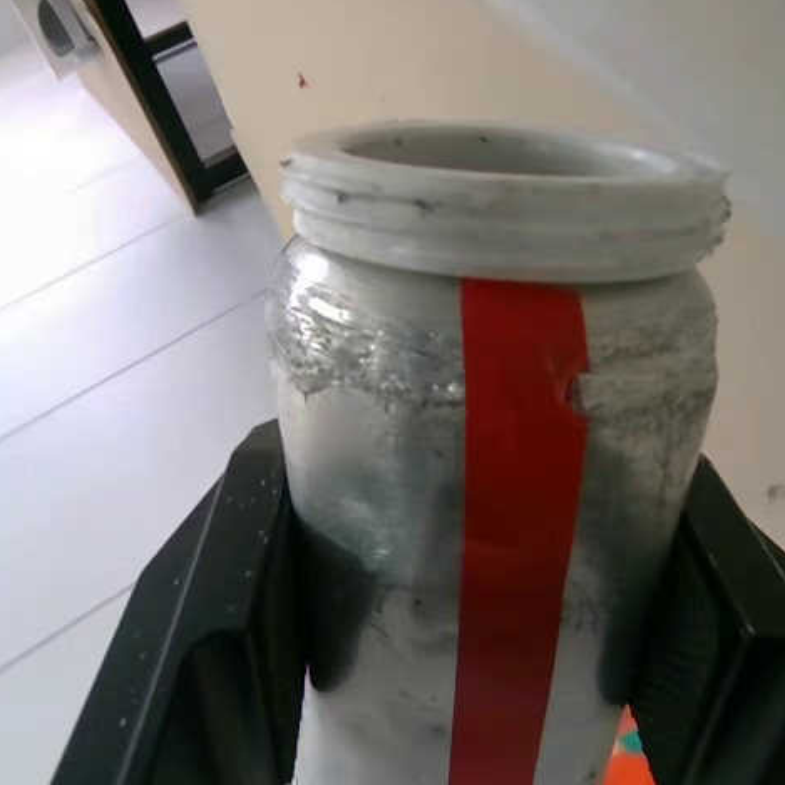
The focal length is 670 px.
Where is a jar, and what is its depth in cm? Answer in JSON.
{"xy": [491, 317], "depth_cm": 5.6}
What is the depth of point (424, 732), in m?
0.072
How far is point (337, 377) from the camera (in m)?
0.059
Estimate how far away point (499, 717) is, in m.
0.071
